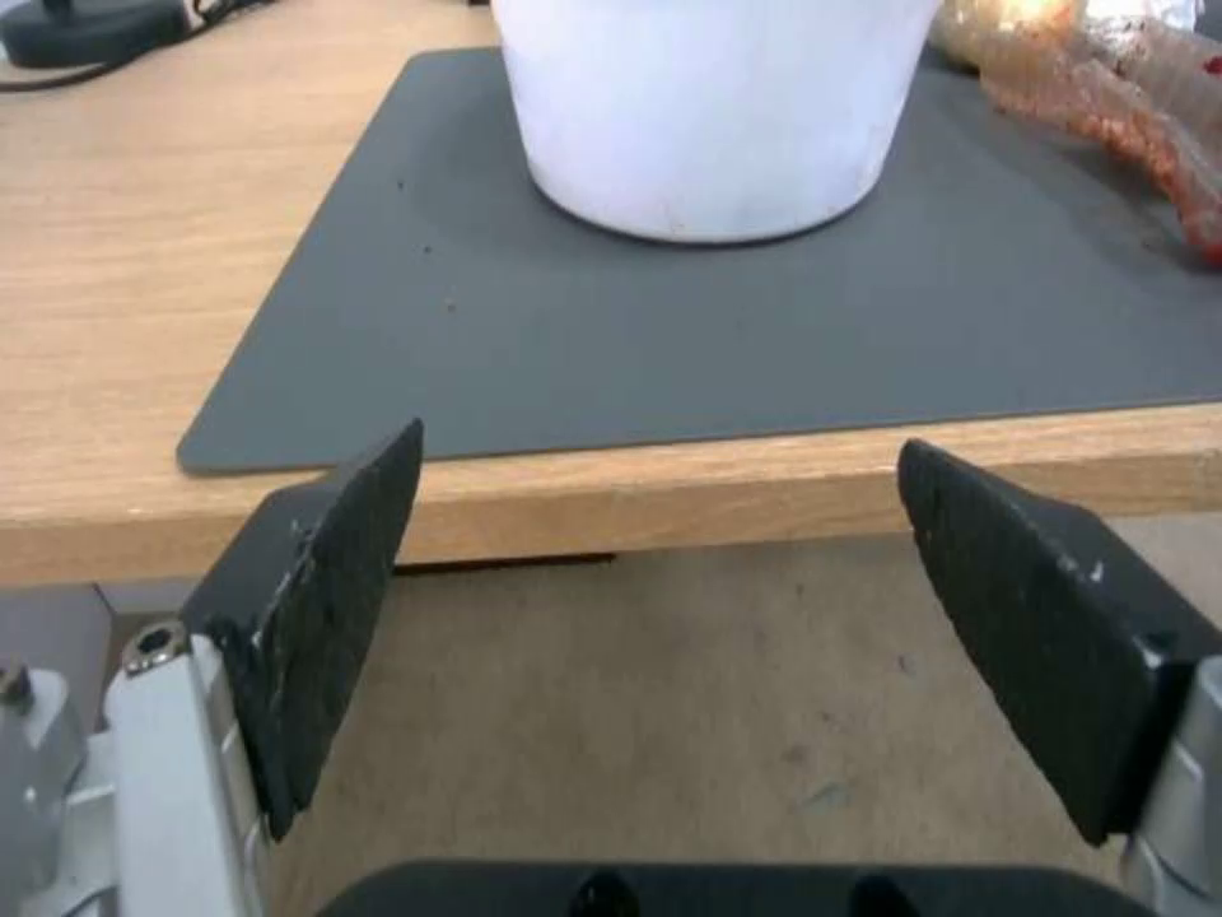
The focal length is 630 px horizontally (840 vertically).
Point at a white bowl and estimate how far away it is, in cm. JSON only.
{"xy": [681, 119], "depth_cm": 23.7}
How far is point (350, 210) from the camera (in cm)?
31.4
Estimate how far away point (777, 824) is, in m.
0.87
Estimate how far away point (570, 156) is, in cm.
26.8
